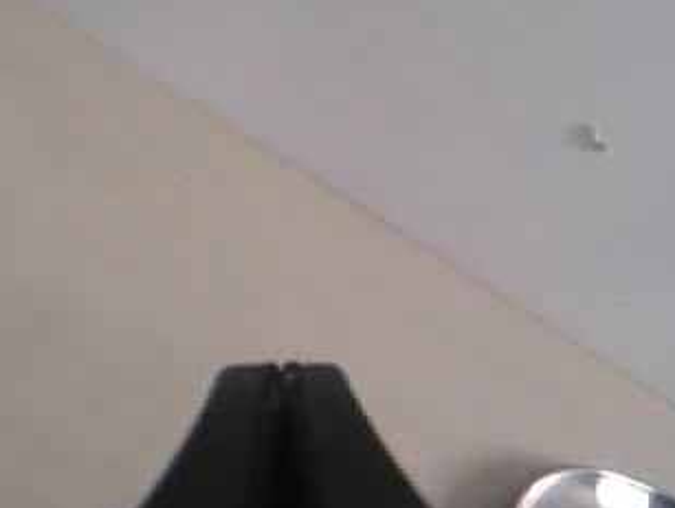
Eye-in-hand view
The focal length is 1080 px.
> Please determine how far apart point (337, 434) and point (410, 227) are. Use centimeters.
I'd say 63.8cm.
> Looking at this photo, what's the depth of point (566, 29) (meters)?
The depth is 0.651m.
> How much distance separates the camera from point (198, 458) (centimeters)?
I'd estimate 9.4cm.
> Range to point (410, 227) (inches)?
Estimated at 29.0in.
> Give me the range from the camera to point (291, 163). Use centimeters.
I'd estimate 72.6cm.
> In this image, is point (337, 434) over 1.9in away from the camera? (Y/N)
Y
